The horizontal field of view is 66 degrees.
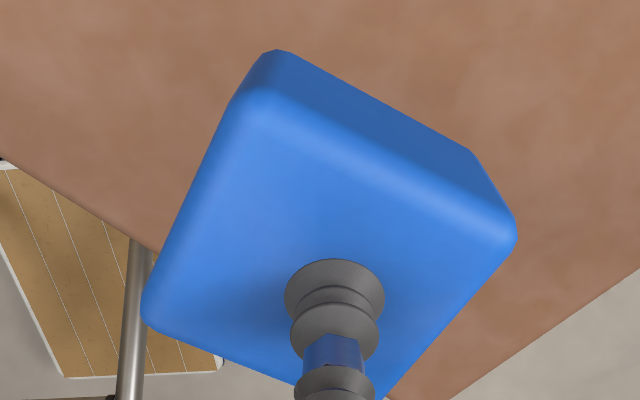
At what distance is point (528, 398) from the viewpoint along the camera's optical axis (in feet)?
5.645

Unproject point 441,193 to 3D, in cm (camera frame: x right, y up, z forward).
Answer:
(2.7, 0.1, 11.0)

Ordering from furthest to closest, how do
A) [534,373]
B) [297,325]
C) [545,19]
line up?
1. [534,373]
2. [545,19]
3. [297,325]

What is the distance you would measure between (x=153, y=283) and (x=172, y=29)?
0.303m

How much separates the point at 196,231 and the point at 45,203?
1.283 meters

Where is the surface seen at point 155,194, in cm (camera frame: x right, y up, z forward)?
(-14.9, 0.5, 44.8)

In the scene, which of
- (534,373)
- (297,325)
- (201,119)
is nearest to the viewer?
(297,325)

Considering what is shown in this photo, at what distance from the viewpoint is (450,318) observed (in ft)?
0.414

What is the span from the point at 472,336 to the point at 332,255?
455 millimetres

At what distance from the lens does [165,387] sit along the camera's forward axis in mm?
1735

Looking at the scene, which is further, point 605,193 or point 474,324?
point 474,324

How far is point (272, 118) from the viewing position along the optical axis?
102 mm

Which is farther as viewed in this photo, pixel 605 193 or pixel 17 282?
pixel 17 282

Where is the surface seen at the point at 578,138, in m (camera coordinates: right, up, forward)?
(0.216, 0.051, 0.413)

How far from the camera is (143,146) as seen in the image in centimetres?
42.6

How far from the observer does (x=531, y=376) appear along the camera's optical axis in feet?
5.475

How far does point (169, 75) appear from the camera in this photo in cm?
39.5

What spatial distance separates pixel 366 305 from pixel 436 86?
0.316 m

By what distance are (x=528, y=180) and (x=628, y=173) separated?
0.085 metres

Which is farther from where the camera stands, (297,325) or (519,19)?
(519,19)

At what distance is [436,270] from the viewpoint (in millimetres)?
117

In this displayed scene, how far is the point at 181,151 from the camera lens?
0.427 metres

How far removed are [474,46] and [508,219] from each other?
0.986 ft
